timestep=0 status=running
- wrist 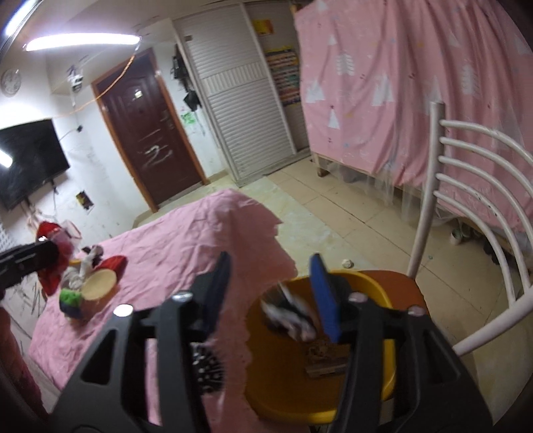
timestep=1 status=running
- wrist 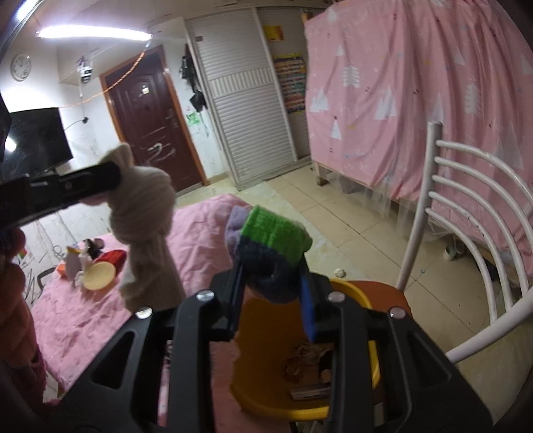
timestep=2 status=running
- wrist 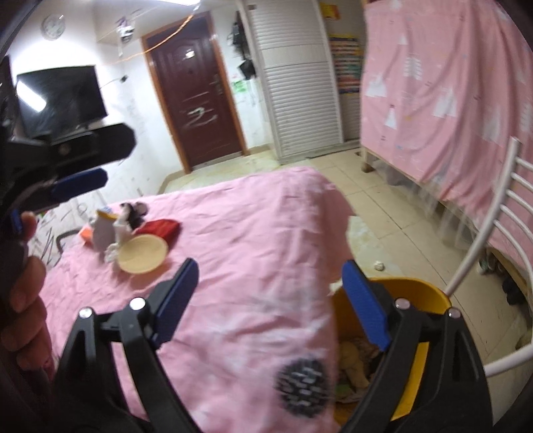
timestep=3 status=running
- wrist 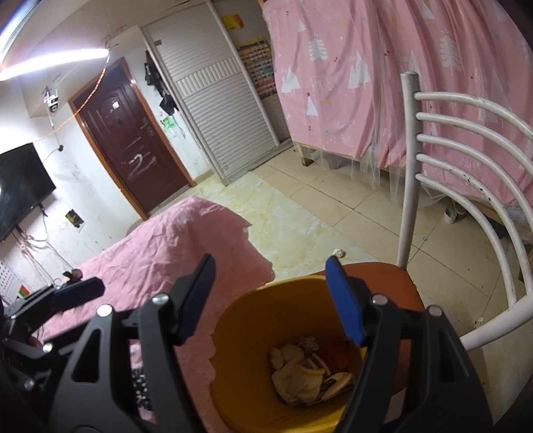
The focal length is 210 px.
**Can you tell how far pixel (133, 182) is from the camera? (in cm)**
220.5 cm.

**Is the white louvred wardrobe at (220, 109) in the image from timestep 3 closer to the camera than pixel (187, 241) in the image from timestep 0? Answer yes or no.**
No.

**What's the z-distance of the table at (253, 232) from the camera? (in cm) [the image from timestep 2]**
23.4 cm.

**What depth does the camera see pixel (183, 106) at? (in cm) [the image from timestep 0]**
210.5 cm.

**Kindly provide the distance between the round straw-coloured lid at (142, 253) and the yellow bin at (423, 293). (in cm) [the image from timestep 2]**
40.3 cm.

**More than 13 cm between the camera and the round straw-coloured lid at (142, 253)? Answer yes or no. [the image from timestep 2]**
Yes.

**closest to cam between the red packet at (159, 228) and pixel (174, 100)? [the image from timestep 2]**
The red packet at (159, 228).

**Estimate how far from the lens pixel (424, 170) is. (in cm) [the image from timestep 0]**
82.4 cm.

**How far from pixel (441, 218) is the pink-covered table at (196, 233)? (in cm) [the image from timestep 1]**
43.3 cm.

